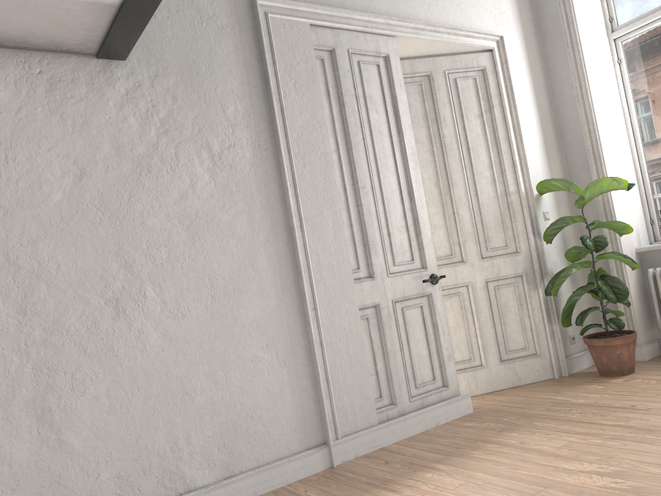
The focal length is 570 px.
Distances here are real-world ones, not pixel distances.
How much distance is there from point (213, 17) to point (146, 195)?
1.20 m

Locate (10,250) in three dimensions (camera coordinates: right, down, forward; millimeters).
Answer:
(-1493, -9, 2667)

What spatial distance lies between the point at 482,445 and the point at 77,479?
2177mm

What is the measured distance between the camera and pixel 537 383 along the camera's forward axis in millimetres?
4644

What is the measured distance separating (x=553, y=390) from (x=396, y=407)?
137 cm

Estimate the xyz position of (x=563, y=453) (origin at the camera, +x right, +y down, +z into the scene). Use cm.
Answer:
(122, 105, 299)

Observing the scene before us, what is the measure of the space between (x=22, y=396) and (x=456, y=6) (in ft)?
13.7

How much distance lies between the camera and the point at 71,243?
9.25 feet

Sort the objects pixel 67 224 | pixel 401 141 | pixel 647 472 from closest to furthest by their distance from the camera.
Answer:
1. pixel 647 472
2. pixel 67 224
3. pixel 401 141

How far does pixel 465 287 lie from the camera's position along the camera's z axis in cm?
467

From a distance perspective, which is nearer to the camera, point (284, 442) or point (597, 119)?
point (284, 442)

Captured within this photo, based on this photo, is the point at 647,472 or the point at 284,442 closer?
the point at 647,472

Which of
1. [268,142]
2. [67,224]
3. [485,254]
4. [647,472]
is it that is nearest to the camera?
[647,472]

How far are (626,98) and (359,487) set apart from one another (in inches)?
168

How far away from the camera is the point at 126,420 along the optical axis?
284cm

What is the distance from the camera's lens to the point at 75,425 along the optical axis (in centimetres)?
272

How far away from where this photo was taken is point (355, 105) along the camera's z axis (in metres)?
3.98

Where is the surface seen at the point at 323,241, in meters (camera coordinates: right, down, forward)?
(-0.04, -0.07, 3.64)

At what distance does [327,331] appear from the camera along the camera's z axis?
3564 mm

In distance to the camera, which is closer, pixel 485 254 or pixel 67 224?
pixel 67 224

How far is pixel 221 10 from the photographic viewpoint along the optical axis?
3471 millimetres

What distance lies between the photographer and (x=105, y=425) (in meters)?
2.79

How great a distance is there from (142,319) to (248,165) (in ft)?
3.59
